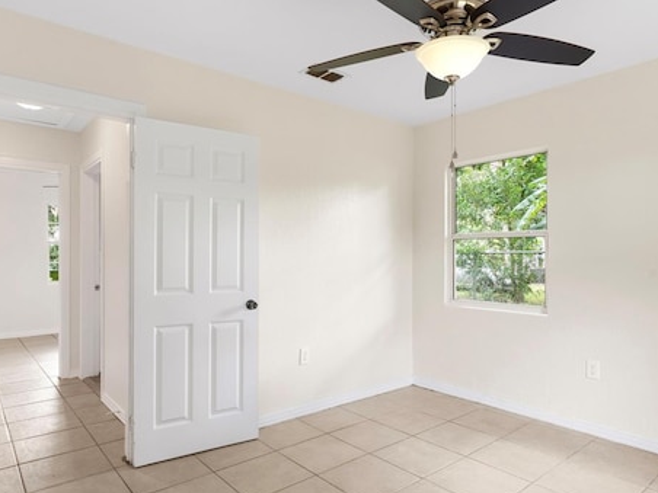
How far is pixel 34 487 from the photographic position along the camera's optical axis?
253cm

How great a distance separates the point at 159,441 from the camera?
2827 millimetres

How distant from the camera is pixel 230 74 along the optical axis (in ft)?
10.8

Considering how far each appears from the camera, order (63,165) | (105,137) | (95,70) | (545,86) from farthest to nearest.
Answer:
(63,165), (105,137), (545,86), (95,70)

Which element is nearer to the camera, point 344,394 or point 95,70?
point 95,70

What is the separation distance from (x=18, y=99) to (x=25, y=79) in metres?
0.11

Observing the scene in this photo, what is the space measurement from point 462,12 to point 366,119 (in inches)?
93.6

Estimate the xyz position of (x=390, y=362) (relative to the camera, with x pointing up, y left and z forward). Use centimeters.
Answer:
(-109, -58, 430)

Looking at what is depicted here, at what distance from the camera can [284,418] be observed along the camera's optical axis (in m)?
3.52

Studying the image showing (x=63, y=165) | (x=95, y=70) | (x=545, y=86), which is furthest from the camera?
(x=63, y=165)

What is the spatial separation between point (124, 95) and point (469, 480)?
3.01m

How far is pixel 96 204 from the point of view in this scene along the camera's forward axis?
472cm

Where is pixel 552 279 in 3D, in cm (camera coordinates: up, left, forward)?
(-25, -167, 341)

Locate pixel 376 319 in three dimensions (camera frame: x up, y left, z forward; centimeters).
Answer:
(-66, -43, 419)

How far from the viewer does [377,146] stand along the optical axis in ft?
13.9

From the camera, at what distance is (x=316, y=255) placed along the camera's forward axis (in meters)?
3.79

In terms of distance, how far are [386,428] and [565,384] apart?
1.34m

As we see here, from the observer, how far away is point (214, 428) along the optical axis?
9.93ft

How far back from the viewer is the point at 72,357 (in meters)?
4.65

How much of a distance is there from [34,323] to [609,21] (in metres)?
7.77

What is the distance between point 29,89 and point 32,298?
552 centimetres

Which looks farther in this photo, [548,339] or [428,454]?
[548,339]
